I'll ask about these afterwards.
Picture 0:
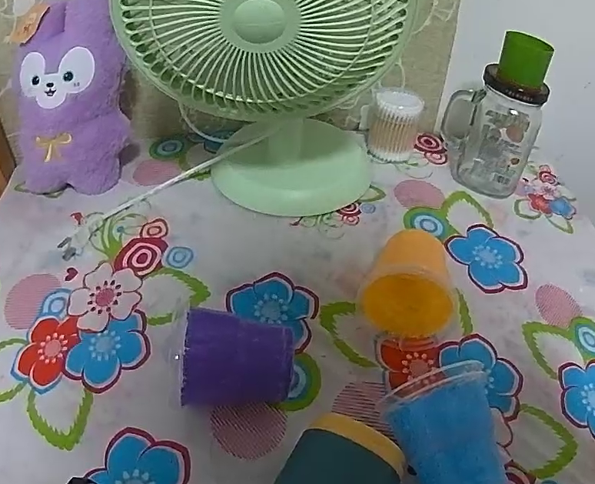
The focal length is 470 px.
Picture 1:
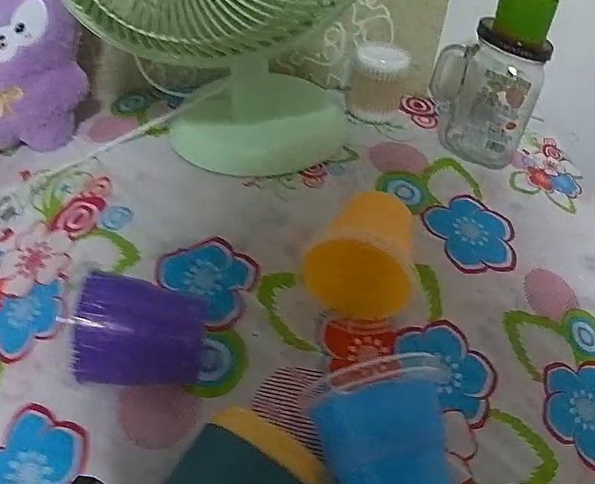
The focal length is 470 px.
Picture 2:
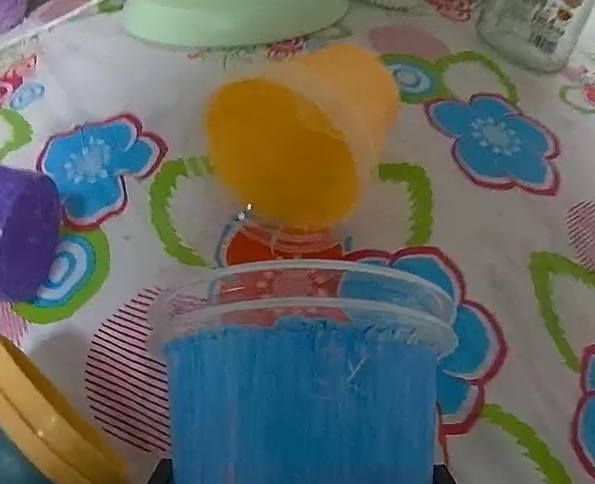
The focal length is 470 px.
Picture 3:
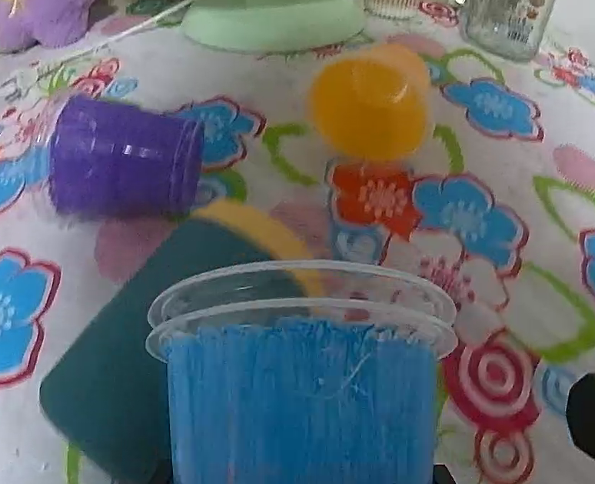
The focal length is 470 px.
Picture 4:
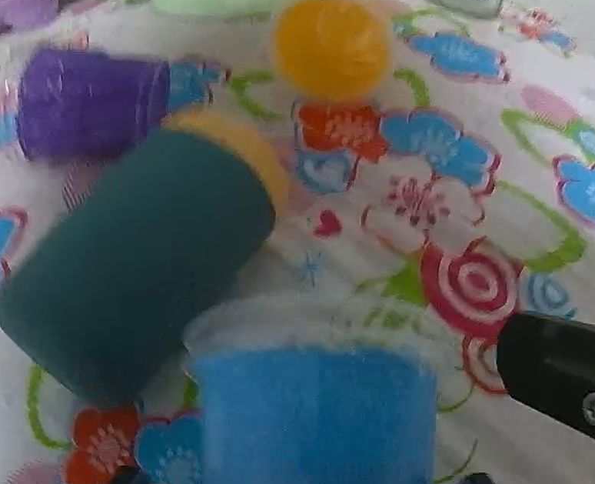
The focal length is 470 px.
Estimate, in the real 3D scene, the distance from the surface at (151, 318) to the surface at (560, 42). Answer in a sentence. I get 48.4cm.
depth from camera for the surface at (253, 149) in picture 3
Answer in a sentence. The camera is 30.0cm from the surface at (253, 149) in picture 3.
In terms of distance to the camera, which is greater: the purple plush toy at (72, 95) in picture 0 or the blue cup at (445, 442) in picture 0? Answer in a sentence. The purple plush toy lies farther out.
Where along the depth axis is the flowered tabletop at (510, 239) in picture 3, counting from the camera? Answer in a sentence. The camera is 25.7cm from the flowered tabletop at (510, 239) in picture 3.
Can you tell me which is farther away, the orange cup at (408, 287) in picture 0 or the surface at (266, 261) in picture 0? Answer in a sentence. The surface at (266, 261) in picture 0, it's more distant.
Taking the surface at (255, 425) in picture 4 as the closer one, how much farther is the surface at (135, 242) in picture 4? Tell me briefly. 5.1cm more distance.
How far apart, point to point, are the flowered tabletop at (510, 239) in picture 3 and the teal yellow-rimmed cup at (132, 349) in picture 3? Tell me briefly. Around 21.3cm.
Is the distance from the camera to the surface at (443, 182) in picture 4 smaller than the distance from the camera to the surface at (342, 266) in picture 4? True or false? false
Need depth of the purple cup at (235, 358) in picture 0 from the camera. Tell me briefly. Around 28.9cm.
